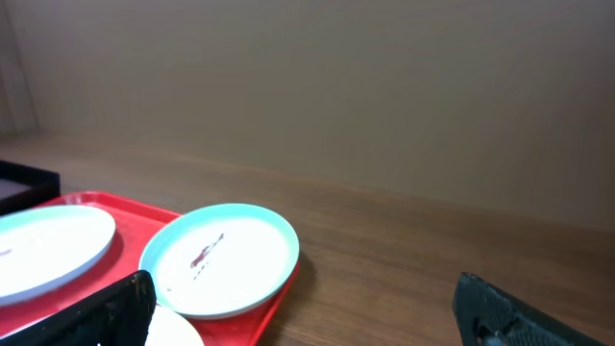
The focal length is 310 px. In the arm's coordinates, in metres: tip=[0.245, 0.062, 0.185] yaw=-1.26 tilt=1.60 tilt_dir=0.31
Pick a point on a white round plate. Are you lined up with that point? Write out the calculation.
White round plate: at (171, 331)
Spot straight below the gripper: below the picture
Offset right in the picture ≈ -0.108 m
Offset up in the picture ≈ 0.124 m
Picture right, in the arm's axes = (cos(yaw), sin(yaw)) = (cos(-1.26), sin(-1.26)) = (0.306, -0.952)
Picture up, in the arm's axes = (-sin(yaw), cos(yaw)) = (0.952, 0.306)
Move = offset right * picture right + offset up * picture up = -0.108 * (0.306, -0.952) + 0.124 * (0.952, 0.306) = (0.085, 0.141) m
Goal = tip + move = (0.245, 0.062) + (0.085, 0.141) = (0.330, 0.203) m
Distance to move = sqrt(0.085^2 + 0.141^2) = 0.165 m
Lined up (within 0.02 m)? 0.165 >= 0.02, so no
